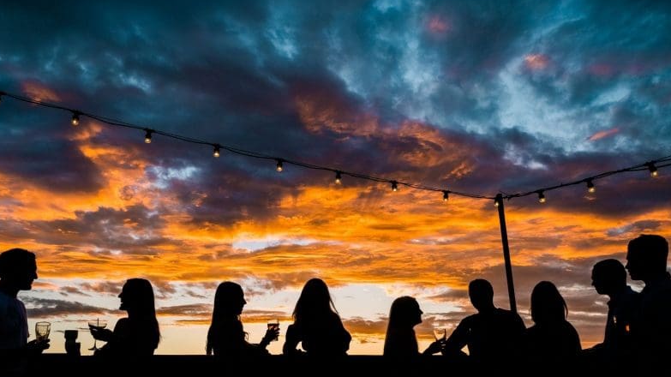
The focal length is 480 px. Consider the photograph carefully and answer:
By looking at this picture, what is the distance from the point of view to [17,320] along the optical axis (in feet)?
8.67

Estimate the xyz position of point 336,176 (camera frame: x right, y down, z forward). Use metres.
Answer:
(0.00, -0.24, 9.40)

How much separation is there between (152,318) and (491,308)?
264 cm

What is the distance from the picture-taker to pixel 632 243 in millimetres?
3163

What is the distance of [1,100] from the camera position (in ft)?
21.0

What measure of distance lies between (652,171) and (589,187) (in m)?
1.23

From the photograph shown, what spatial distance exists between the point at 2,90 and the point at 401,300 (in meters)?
6.14

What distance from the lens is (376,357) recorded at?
2092 mm

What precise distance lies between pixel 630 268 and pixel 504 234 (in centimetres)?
811

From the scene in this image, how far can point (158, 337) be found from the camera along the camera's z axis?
129 inches

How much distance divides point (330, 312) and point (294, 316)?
10.6 inches

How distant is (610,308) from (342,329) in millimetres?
2074

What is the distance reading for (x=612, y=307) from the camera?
3.75 metres

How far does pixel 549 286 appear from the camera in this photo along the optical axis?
3883mm

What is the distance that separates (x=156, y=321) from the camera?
10.9 ft

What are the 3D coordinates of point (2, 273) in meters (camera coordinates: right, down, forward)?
(-2.02, 0.51, 2.74)

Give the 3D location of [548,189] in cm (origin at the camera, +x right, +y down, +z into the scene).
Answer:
(452, 4, 1058)

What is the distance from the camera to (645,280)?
2985mm
